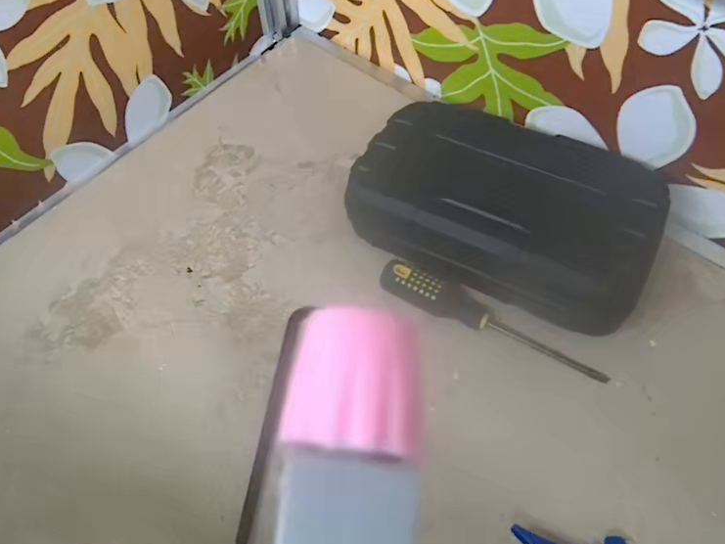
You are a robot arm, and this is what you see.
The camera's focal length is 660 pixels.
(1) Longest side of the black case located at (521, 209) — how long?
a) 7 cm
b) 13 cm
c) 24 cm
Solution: c)
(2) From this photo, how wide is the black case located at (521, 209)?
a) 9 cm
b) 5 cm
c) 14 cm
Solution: c)
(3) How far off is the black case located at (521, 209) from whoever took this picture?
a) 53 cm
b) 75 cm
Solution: a)
